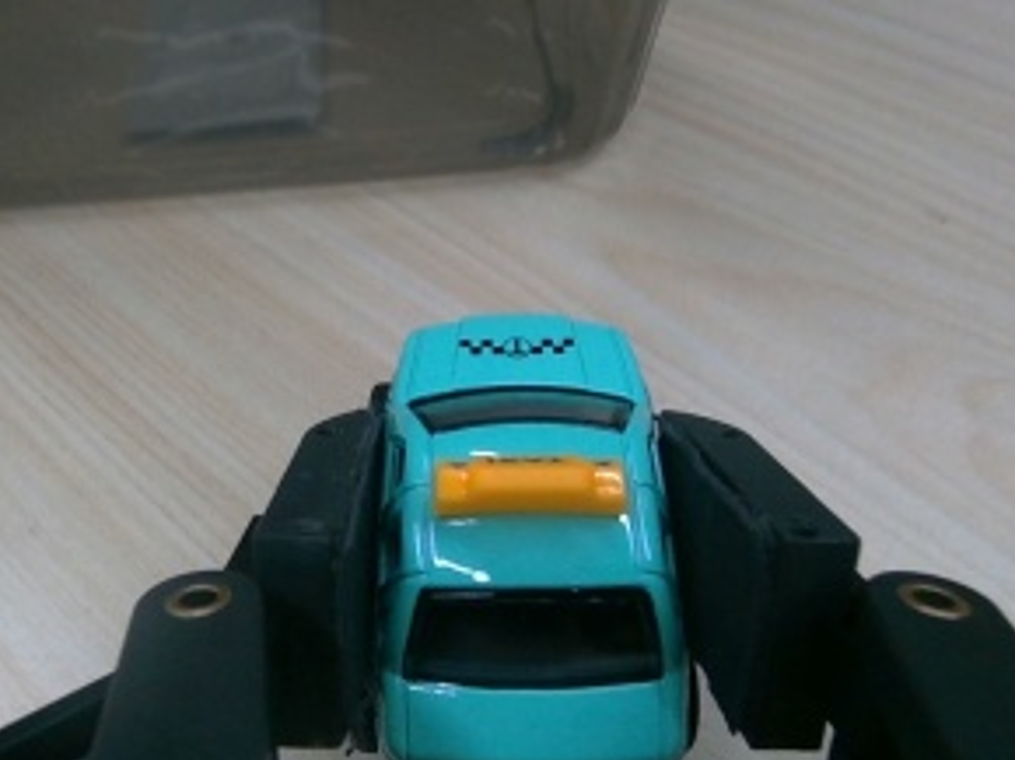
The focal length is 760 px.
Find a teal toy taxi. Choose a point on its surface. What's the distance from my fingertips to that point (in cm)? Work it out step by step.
Where the fingertips would meet: at (514, 464), depth: about 11.2 cm
Teal toy taxi: at (533, 667), depth: about 7.9 cm
Ahead = object depth - fingertip depth = 7.9 - 11.2 = -3.3 cm
Right of the fingertips: about 0.0 cm
Down from the fingertips: about 1.9 cm
Straight-line distance = sqrt(ahead^2 + right^2 + down^2) = sqrt((-3.3)^2 + 0.0^2 + 1.9^2) = 3.8 cm
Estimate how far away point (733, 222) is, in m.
0.17
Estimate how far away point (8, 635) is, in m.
0.12
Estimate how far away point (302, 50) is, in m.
0.21
